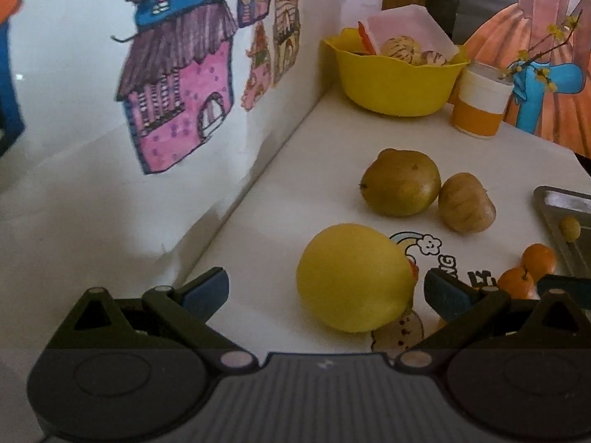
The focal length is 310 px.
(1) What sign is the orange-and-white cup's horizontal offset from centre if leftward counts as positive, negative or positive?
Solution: negative
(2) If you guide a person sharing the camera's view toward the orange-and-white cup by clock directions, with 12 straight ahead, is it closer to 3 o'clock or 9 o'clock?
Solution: 3 o'clock
